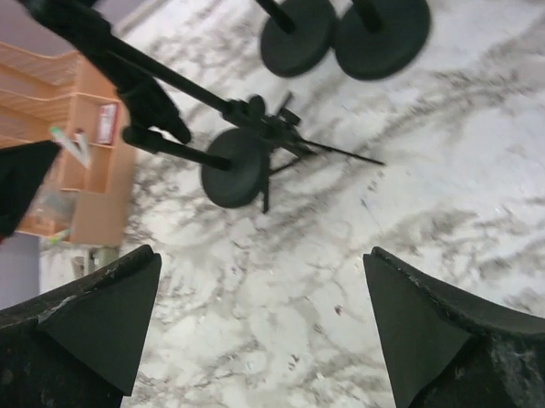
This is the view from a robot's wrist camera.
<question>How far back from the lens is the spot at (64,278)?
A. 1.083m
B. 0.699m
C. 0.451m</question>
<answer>B</answer>
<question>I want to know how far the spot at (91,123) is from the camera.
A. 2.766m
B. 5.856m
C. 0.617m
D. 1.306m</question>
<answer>C</answer>
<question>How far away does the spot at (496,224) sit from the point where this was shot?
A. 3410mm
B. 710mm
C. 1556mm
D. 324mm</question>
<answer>D</answer>
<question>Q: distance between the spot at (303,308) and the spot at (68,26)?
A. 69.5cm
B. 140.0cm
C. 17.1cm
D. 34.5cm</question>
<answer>D</answer>
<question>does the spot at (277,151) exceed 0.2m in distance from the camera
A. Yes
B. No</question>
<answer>A</answer>
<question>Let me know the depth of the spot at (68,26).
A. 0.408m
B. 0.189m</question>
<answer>B</answer>
